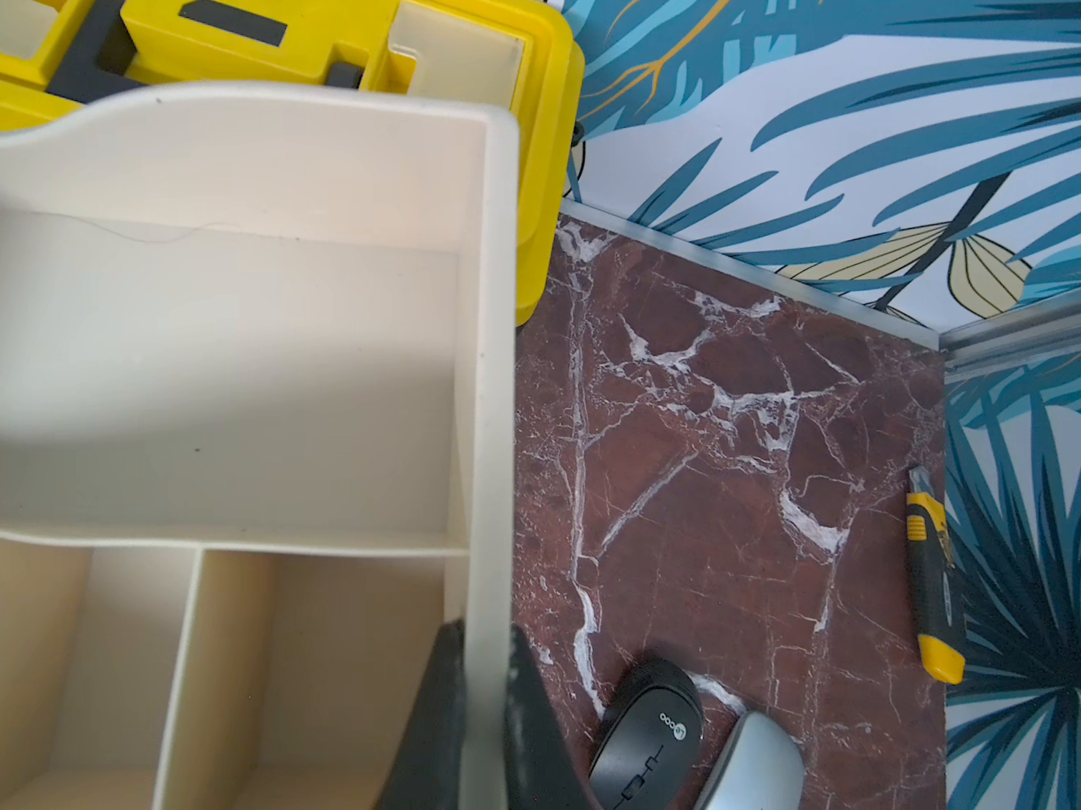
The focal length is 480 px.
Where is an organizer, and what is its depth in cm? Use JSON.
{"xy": [157, 378], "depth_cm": 14.4}
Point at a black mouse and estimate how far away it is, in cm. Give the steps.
Location: (653, 718)
Edges: (601, 726), (698, 749)
Size in pixels = √((698 − 601)² + (749 − 726)²) = 100 px
Real size ≈ 6.6 cm
Distance = focal length × real size / size in pixels = 480 × 6.6 / 100 = 31.7 cm
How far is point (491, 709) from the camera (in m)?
0.08
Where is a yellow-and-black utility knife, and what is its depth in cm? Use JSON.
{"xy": [940, 617], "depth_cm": 38.7}
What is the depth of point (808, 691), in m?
0.38
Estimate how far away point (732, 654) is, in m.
0.38
